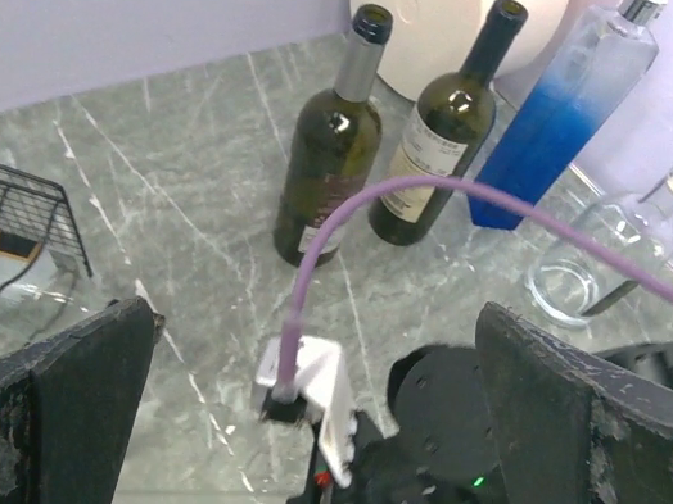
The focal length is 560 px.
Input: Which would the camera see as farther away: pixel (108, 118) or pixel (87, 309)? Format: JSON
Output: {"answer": "pixel (108, 118)"}
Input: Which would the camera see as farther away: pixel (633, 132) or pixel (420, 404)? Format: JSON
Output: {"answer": "pixel (633, 132)"}
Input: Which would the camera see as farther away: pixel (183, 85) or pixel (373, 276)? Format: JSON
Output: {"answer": "pixel (183, 85)"}
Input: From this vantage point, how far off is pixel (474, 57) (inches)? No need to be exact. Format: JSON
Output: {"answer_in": 18}
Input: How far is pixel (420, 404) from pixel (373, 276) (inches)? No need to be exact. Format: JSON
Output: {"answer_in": 15}
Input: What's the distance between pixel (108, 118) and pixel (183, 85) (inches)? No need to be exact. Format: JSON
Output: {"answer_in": 4}
